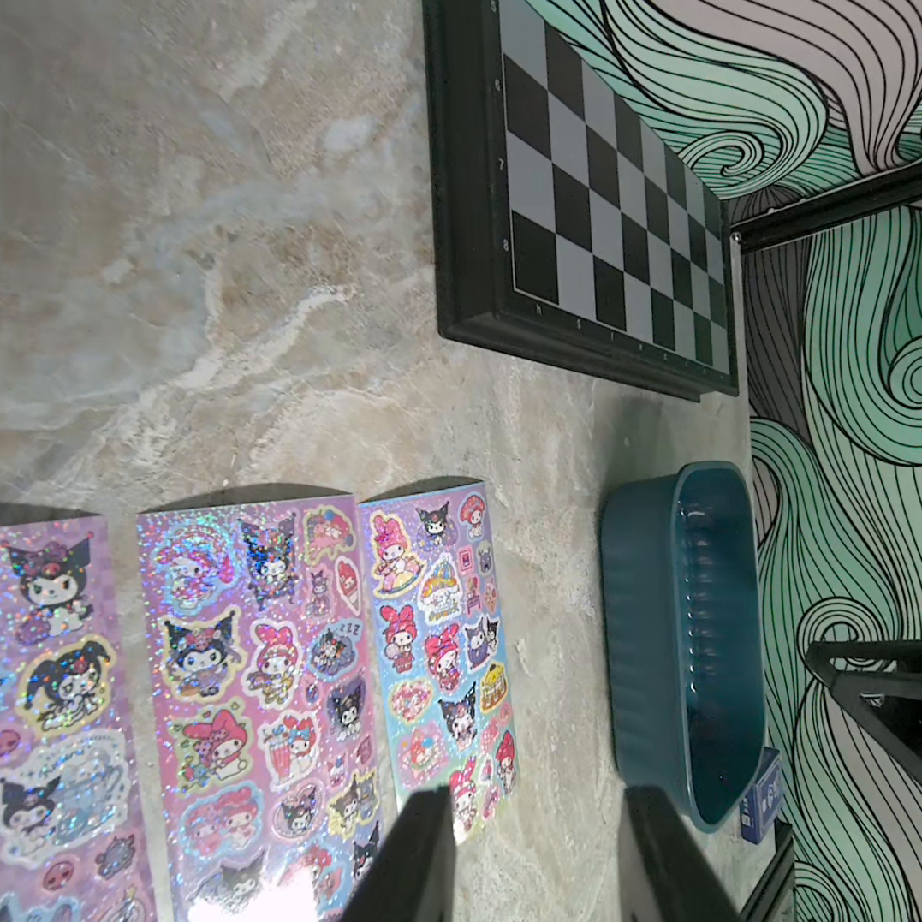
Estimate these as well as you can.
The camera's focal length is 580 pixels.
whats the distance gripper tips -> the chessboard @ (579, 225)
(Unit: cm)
33.3 centimetres.
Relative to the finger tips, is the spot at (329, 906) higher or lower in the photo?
In the photo, the spot at (329, 906) appears lower than the finger tips.
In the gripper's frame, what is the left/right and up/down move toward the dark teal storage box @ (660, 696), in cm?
In the gripper frame, pointing the fingers straight at the dark teal storage box @ (660, 696) calls for a shift of 7.9 centimetres right and 19.5 centimetres down.
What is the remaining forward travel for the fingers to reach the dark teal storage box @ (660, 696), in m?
The dark teal storage box @ (660, 696) is 0.211 metres ahead.
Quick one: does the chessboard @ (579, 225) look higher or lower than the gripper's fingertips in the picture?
In the picture, the chessboard @ (579, 225) appears higher than the gripper's fingertips.
